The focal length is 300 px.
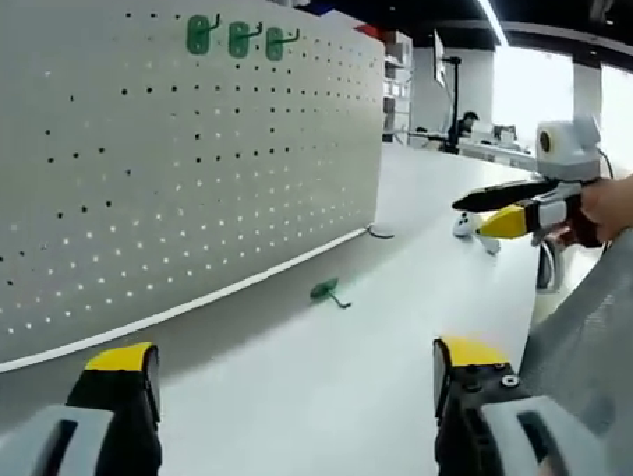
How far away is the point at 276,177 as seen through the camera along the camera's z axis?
0.379 metres

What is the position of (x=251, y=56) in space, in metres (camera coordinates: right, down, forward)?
(-0.072, -0.206, 0.286)

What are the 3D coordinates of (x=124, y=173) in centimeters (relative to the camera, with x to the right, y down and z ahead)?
(-18.1, -5.7, 23.2)

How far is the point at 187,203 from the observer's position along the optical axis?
29.6 cm

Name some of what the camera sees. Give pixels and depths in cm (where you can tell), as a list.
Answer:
- white tabletop (304, 392): 24.8 cm
- white perforated pegboard panel (145, 154): 24.2 cm
- grey chair (625, 356)

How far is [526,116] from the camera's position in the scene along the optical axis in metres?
4.032

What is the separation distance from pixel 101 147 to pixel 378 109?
0.460m

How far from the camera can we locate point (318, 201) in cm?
45.8

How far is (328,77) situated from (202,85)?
0.203 m

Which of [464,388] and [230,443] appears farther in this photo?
[230,443]

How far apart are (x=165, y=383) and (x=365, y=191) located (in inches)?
18.18

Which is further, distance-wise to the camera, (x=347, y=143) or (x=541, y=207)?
(x=347, y=143)

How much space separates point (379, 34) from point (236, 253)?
4975 mm

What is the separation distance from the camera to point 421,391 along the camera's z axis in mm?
246

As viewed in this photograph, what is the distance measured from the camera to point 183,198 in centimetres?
29.0

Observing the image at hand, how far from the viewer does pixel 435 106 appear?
460.6cm

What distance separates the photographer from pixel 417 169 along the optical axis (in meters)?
1.236

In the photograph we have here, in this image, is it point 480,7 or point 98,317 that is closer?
point 98,317
